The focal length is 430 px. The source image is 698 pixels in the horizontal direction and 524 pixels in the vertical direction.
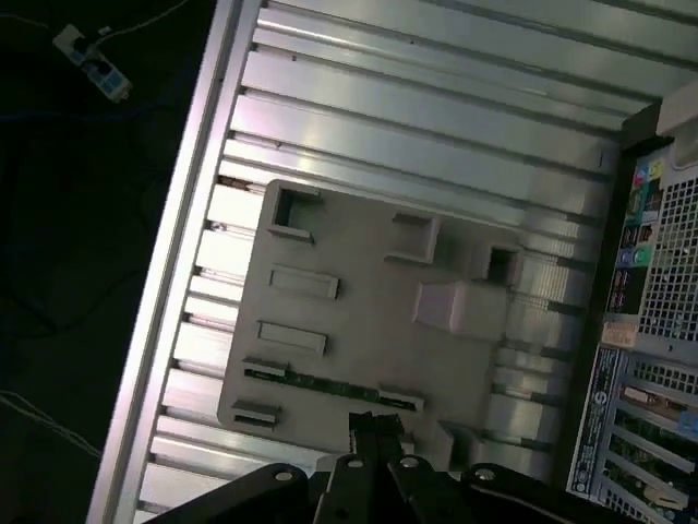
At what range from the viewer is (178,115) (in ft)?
3.864

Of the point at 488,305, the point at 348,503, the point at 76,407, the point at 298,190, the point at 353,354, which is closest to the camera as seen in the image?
the point at 348,503

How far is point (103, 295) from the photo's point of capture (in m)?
1.153

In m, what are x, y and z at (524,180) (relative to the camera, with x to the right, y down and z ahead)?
(0.152, -0.075, 0.372)

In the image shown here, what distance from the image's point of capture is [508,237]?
0.365m

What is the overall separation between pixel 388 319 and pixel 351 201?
103 millimetres

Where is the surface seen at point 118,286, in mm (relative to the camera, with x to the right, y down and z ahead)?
(-621, 52, 1155)

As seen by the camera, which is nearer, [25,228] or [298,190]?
[298,190]

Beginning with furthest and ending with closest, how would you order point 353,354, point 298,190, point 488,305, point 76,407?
1. point 76,407
2. point 353,354
3. point 298,190
4. point 488,305

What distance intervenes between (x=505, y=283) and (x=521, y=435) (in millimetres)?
134

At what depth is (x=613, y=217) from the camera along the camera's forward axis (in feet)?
1.161

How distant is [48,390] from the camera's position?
1.146m

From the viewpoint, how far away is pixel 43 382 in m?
1.146

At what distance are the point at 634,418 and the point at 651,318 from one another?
0.079 meters

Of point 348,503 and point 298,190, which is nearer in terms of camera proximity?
point 348,503

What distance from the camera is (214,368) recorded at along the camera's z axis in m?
0.360

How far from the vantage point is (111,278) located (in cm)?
115.5

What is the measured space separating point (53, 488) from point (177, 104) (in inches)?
42.74

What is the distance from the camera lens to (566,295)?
36.9cm

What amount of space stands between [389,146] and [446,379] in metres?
0.202

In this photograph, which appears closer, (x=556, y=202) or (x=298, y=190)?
(x=298, y=190)

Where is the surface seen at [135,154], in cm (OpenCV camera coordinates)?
(-58.1, -30.8, 116.9)

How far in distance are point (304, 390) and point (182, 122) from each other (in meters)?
1.051
